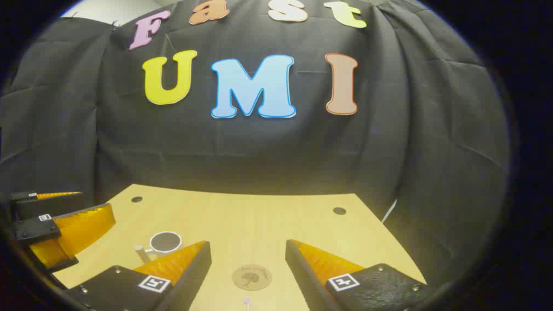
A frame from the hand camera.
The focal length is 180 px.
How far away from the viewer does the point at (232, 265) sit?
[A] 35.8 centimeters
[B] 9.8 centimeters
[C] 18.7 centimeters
A
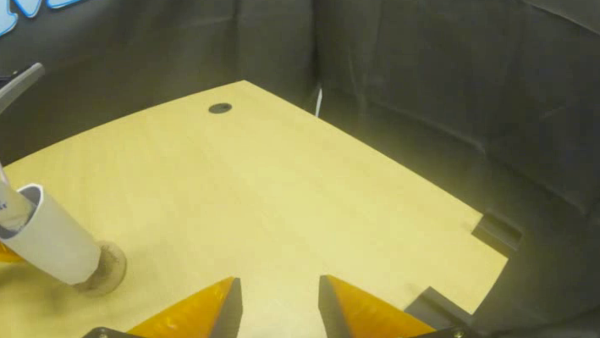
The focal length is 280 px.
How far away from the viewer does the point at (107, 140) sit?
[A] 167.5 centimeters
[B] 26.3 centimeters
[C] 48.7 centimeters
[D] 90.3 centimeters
C
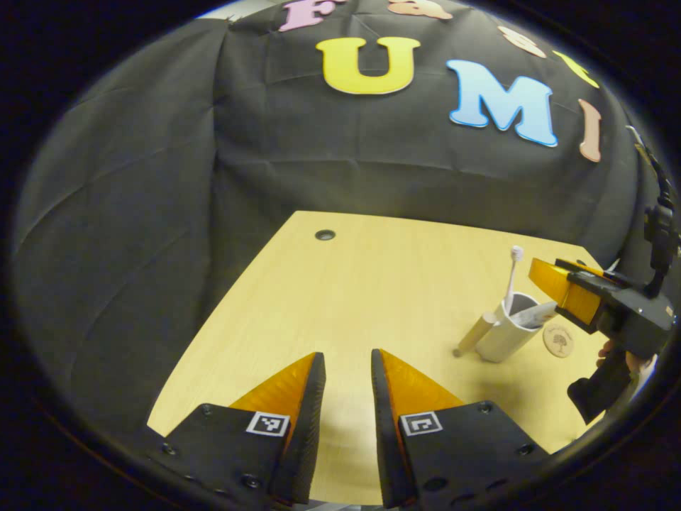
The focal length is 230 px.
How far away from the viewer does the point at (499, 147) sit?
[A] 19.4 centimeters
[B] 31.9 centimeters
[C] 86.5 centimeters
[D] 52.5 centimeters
D
